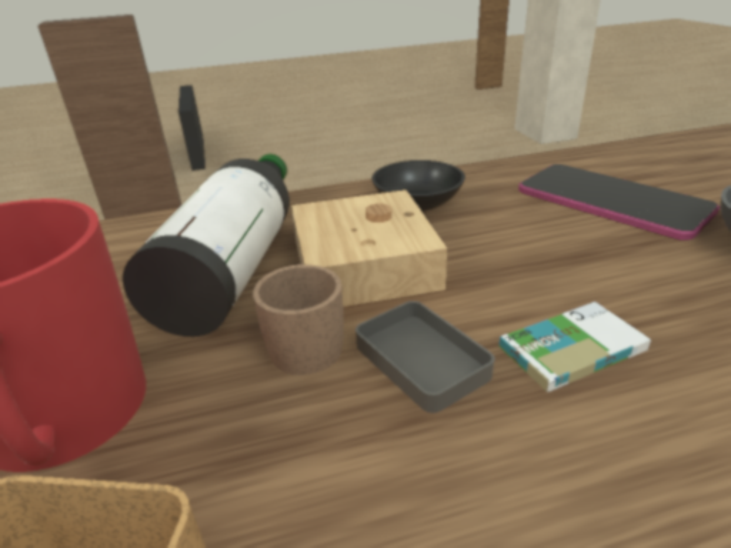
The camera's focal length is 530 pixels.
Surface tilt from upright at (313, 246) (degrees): 90
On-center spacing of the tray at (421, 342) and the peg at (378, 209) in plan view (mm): 127
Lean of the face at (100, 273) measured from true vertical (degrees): 2
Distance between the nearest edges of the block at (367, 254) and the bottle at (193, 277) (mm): 6
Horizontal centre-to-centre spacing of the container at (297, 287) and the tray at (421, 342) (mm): 72
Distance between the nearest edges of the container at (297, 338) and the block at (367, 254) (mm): 15
